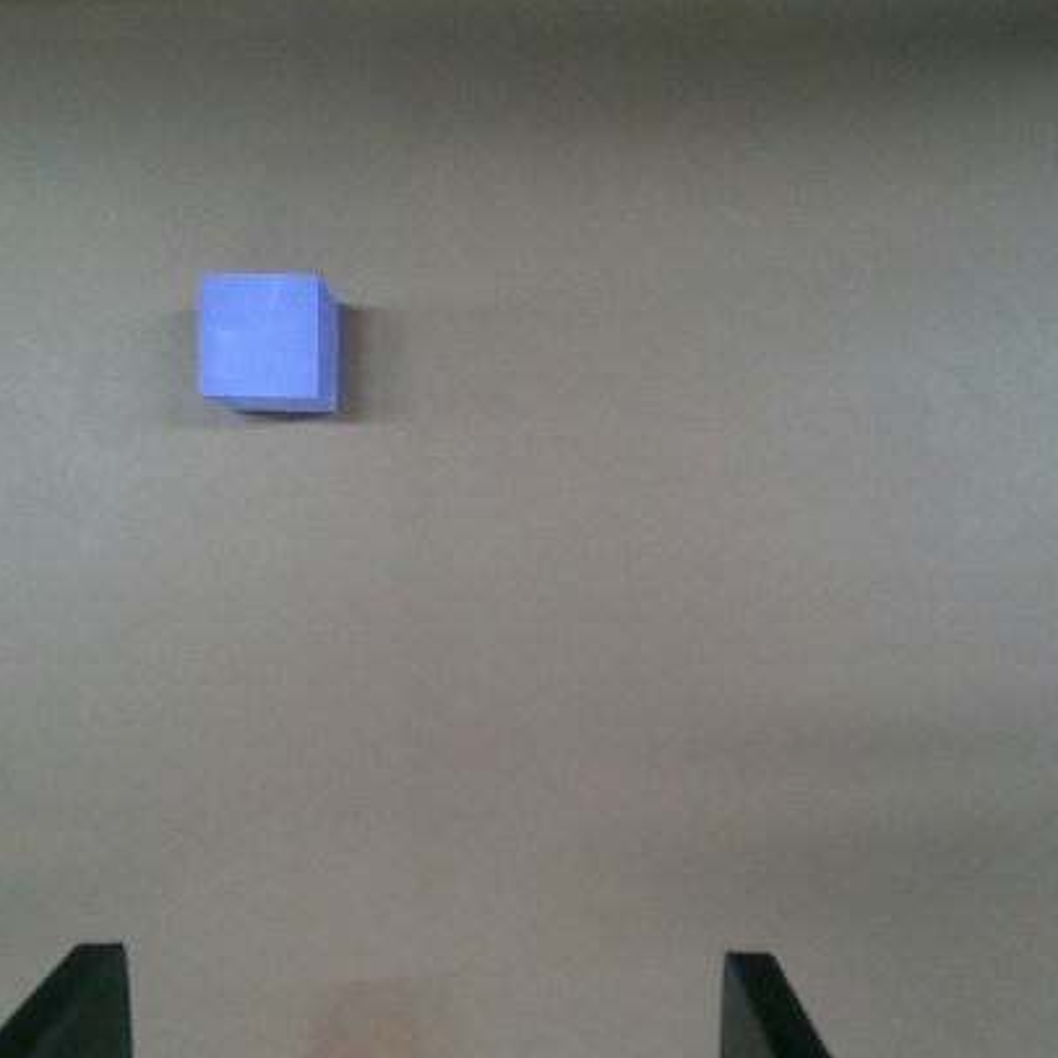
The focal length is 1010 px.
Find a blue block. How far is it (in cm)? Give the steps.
Position in the image: (267, 321)
Edges: (268, 272), (268, 410)
Span in the image = 410 - 272 = 138 px
Real span ~ 6.6 cm
Depth = focal length * real span / span in the image = 1010 * 6.6 / 138 = 48.3 cm
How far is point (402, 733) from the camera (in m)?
0.566
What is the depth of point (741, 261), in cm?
54.7
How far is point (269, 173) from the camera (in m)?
0.542
